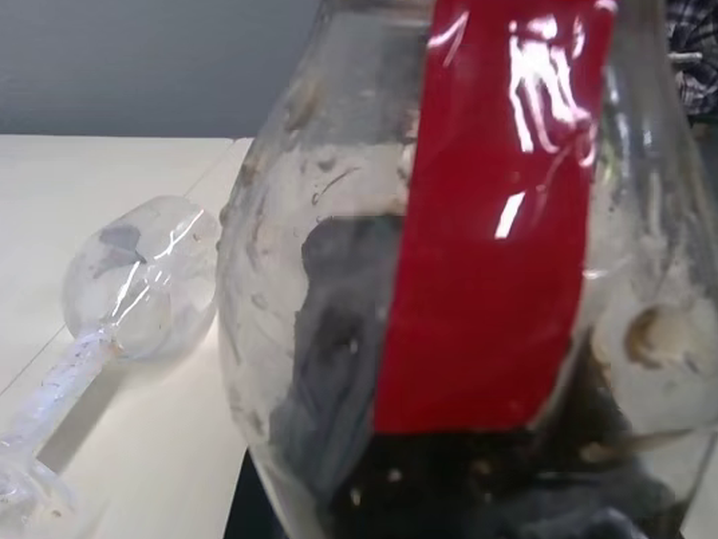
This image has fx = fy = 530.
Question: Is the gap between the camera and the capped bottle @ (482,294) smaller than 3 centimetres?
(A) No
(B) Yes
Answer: (A) No

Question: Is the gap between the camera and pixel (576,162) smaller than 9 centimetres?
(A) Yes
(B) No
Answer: (A) Yes

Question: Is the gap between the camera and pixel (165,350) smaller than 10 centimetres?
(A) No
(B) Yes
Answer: (A) No

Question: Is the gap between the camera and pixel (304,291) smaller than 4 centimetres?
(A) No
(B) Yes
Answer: (A) No

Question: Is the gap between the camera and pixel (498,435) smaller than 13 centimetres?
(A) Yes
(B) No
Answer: (A) Yes

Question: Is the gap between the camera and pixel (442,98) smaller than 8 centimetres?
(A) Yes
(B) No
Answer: (A) Yes

